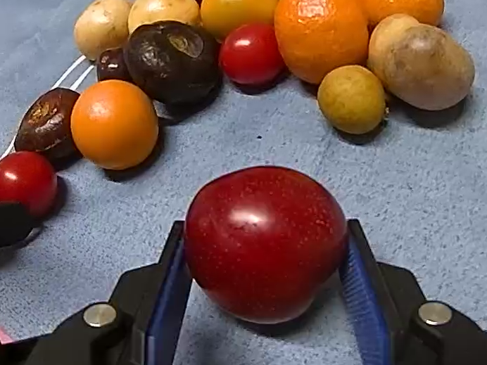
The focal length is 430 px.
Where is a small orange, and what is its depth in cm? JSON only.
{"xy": [319, 20], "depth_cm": 16.9}
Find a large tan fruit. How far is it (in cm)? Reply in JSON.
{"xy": [425, 68], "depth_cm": 14.7}
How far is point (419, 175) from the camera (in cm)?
15.2
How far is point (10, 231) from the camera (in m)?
0.145
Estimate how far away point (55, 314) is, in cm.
13.1
